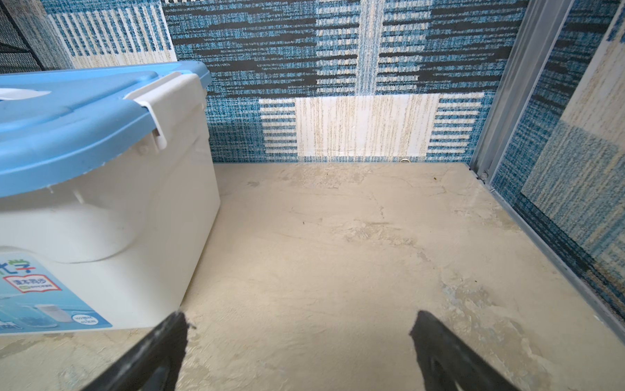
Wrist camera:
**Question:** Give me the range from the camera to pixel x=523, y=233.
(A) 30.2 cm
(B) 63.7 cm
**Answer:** A

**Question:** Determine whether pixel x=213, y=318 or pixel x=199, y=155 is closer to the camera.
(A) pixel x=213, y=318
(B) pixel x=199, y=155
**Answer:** A

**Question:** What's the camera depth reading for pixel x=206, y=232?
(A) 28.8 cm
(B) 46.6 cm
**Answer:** A

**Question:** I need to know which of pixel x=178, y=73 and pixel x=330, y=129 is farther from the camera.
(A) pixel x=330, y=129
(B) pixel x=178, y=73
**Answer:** A

